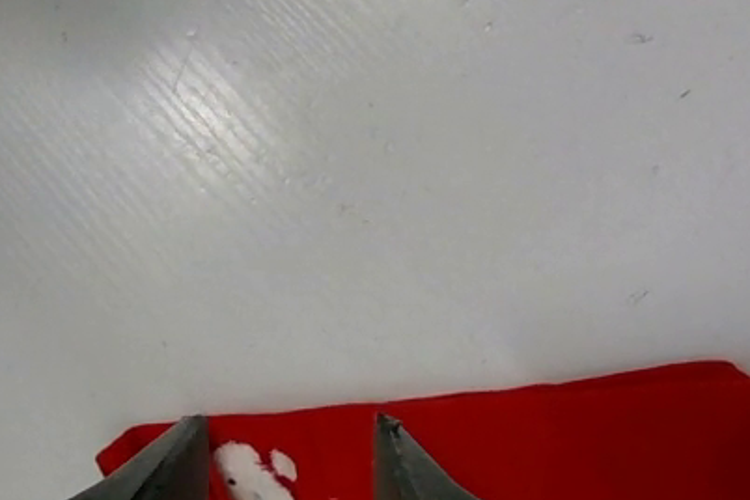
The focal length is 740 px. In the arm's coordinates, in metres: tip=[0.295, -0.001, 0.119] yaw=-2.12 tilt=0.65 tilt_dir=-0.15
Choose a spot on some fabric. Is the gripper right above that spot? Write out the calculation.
Fabric: at (698, 459)
Going straight down, the gripper lands at: (392, 312)
Offset right in the image: about 0.098 m
Offset up in the image: about -0.037 m
Image right, in the arm's axes = (cos(yaw), sin(yaw)) = (cos(-2.12), sin(-2.12)) = (-0.522, -0.853)
Image up, in the arm's axes = (-sin(yaw), cos(yaw)) = (0.853, -0.522)
Move = offset right * image right + offset up * image up = 0.098 * (-0.522, -0.853) + (-0.037) * (0.853, -0.522) = (-0.083, -0.064) m
New position = tip + move = (0.295, -0.001) + (-0.083, -0.064) = (0.212, -0.065) m
Distance to move = sqrt((-0.083)^2 + (-0.064)^2) = 0.105 m
Lined up (within 0.02 m)? 0.105 >= 0.02, so no
